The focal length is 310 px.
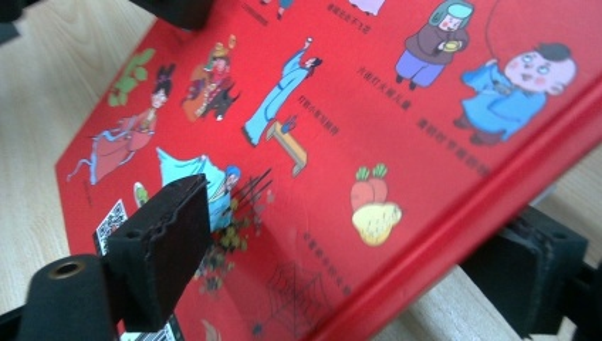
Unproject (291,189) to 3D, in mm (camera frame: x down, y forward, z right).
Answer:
(5, 90, -2)

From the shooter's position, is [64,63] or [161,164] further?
[64,63]

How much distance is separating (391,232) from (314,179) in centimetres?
2.7

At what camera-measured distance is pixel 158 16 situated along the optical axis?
129mm

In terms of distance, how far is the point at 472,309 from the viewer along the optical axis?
12.9cm

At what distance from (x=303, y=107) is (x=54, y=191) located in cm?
18.1

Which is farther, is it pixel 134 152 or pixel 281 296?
pixel 134 152

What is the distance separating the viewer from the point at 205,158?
106 mm

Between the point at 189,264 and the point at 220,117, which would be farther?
the point at 220,117

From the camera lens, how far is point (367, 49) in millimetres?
95

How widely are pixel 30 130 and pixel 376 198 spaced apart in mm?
252

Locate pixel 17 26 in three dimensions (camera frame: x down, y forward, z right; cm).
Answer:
(-13.2, 27.9, -25.6)

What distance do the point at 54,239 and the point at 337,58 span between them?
0.604 ft

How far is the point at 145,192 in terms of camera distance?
123 millimetres

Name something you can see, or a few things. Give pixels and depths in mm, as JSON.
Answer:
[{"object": "book", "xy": [355, 107], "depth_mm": 88}]

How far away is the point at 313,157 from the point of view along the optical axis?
0.094 meters

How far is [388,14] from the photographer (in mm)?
92

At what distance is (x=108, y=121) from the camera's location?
0.167 meters
